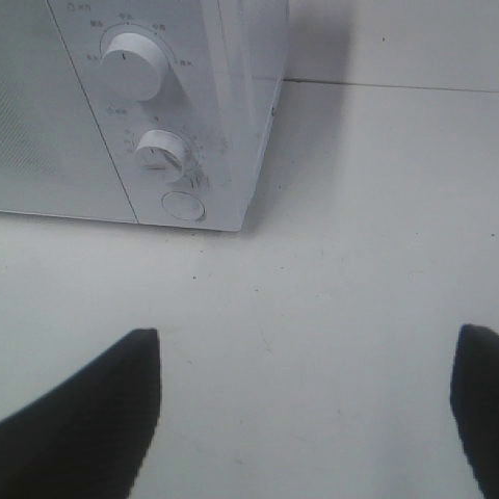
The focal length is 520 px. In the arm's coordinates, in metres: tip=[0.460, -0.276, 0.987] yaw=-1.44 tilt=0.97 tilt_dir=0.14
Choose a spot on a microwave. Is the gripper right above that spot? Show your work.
Microwave: pixel (123, 109)
Where the gripper would land: below the picture
Offset right in the picture ~ -0.123 m
Offset up in the picture ~ 0.231 m
Picture right, in the arm's axes = (cos(yaw), sin(yaw)) = (cos(-1.44), sin(-1.44)) = (0.130, -0.991)
Picture up, in the arm's axes = (-sin(yaw), cos(yaw)) = (0.991, 0.130)
Move = offset right * picture right + offset up * picture up = -0.123 * (0.130, -0.991) + 0.231 * (0.991, 0.130) = (0.213, 0.152) m
New position = tip + move = (0.460, -0.276) + (0.213, 0.152) = (0.673, -0.124) m
Distance to move = sqrt(0.213**2 + 0.152**2) = 0.262 m
Lined up (within 0.02 m)? 0.262 >= 0.02, so no
